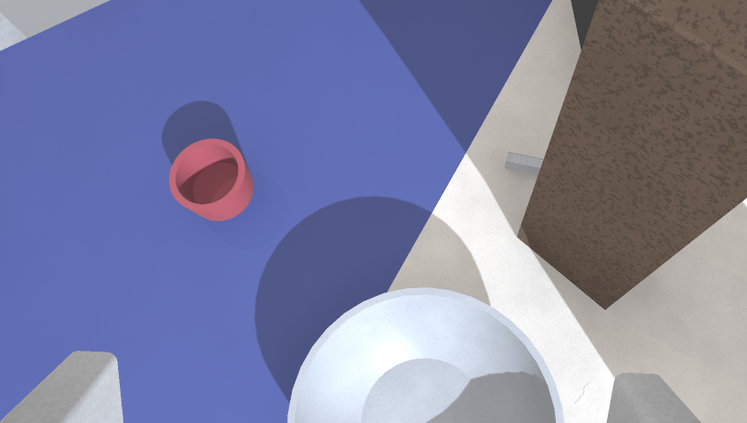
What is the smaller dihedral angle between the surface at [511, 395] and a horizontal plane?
Around 44°.
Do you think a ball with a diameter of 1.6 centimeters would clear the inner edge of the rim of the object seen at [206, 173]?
Yes.
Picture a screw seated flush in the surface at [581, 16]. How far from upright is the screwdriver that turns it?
Around 89°.
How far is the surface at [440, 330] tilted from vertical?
Around 44°.
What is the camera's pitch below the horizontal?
Around 69°.
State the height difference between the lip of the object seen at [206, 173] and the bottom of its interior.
Around 1.7 centimeters.
